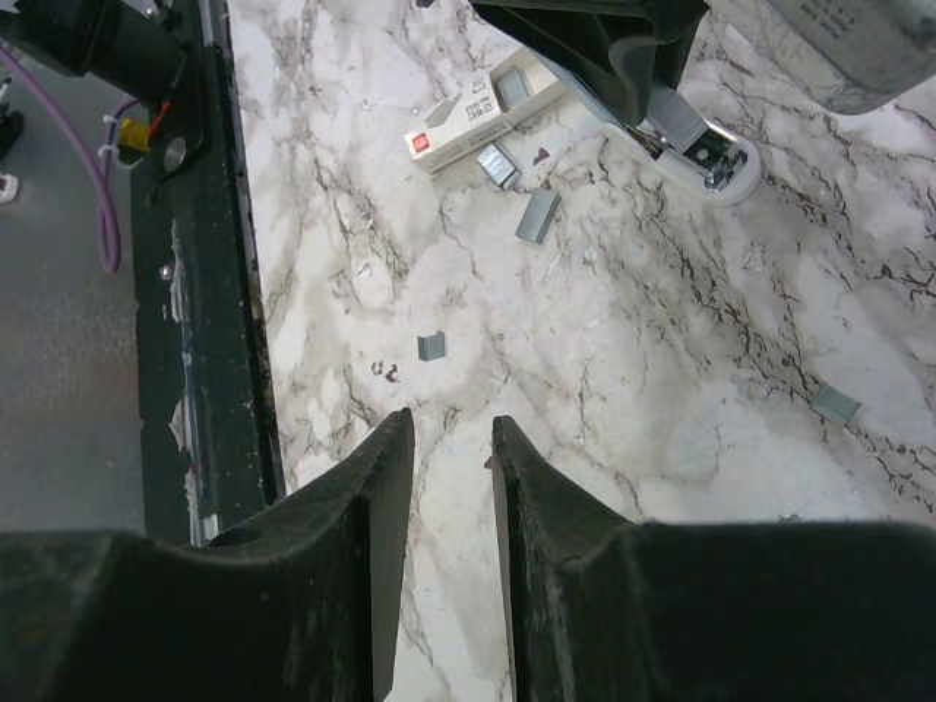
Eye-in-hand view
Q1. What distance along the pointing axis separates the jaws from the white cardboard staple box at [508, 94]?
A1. About 0.209 meters.

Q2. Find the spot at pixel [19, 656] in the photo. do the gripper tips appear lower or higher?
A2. In the photo, the gripper tips appear higher than the spot at pixel [19, 656].

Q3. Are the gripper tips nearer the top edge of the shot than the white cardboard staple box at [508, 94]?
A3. No.

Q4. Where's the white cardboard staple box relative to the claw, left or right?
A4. Going by the photo, right.

